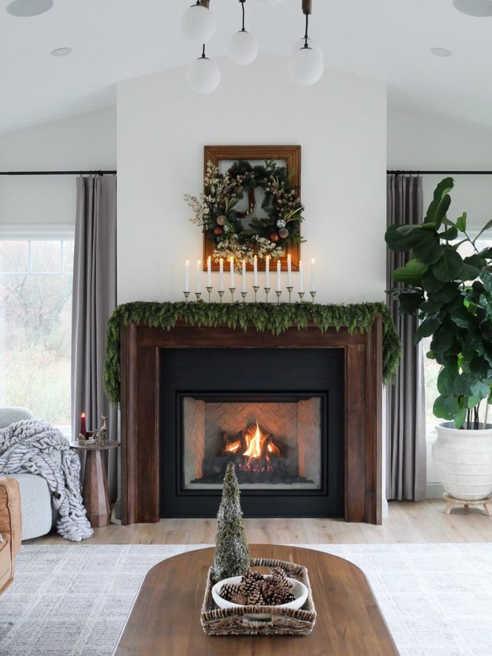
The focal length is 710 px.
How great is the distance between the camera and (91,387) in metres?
5.22

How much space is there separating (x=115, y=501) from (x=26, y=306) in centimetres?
164

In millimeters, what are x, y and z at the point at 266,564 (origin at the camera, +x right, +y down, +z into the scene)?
(75, 882, 2646)

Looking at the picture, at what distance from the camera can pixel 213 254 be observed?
4737mm

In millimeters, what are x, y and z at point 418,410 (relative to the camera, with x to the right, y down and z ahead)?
(1269, 607, 5207)

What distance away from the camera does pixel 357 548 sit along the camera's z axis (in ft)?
13.8

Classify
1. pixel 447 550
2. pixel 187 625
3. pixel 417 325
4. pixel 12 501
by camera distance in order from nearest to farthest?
pixel 187 625
pixel 12 501
pixel 447 550
pixel 417 325

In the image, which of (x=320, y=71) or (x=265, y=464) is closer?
(x=320, y=71)

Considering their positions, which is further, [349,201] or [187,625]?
[349,201]

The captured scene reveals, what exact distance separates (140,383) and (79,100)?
2.04m

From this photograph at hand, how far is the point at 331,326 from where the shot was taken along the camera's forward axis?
4632mm

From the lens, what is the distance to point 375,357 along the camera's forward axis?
184 inches

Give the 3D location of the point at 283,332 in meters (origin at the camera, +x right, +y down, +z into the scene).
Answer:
(0.25, 0.03, 4.64)

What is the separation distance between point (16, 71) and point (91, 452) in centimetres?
241

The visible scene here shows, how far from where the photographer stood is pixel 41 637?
307cm

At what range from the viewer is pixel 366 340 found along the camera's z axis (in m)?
4.67

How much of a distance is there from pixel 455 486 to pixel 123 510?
2258 mm

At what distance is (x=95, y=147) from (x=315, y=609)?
4.00 meters

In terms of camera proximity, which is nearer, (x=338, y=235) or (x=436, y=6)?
(x=436, y=6)

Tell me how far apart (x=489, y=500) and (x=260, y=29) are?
3477mm

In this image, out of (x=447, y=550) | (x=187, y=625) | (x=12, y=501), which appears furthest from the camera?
(x=447, y=550)

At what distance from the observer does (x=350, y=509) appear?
4.71 metres

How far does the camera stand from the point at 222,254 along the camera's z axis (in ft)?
15.2
